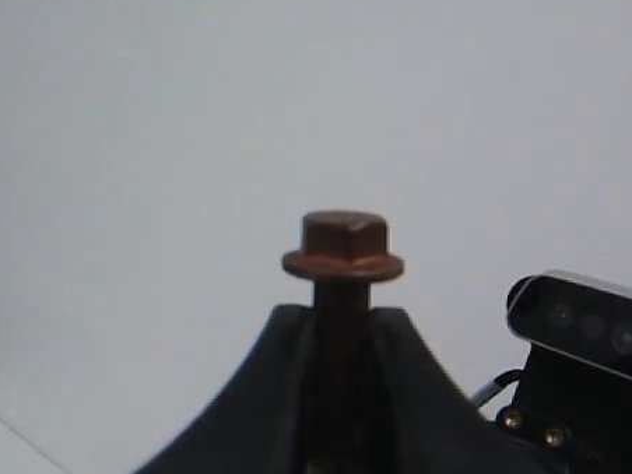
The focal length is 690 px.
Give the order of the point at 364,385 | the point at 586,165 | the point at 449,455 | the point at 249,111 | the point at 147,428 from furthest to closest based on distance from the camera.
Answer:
the point at 147,428
the point at 249,111
the point at 586,165
the point at 364,385
the point at 449,455

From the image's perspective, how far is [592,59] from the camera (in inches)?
19.58

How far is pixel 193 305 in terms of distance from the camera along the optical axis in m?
0.668

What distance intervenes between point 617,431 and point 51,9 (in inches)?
25.45

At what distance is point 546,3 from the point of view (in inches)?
19.83

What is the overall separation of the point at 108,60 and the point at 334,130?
0.243 metres

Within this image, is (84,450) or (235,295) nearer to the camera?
(235,295)

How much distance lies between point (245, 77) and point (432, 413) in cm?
55.9

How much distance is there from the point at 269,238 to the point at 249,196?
0.042 m

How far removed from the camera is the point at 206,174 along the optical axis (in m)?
0.642

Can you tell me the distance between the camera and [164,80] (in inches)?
25.36

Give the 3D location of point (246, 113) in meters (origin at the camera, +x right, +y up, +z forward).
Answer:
(-0.063, 0.111, 0.618)

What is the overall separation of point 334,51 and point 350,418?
497 millimetres

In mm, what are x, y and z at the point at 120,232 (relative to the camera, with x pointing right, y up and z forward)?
(-191, 5, 684)

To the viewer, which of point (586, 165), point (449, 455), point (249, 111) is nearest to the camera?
point (449, 455)

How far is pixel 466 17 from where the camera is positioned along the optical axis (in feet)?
1.739

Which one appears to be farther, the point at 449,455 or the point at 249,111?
the point at 249,111

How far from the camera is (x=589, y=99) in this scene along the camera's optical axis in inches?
19.80

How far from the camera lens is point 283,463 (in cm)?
7.7

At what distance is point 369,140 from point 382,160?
2.0 cm

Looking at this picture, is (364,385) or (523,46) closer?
(364,385)

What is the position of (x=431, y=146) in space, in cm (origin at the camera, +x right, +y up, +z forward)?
(9.4, 7.4, 55.6)

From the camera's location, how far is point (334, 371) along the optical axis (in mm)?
116
